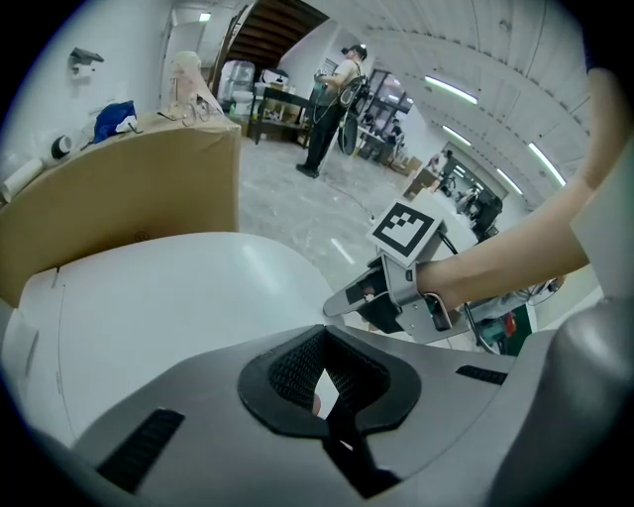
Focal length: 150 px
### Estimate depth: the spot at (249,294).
19.5 centimeters

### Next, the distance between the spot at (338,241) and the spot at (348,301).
98.5 centimeters

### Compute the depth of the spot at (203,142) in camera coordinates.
17.8 centimeters

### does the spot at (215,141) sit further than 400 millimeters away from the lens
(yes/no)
no

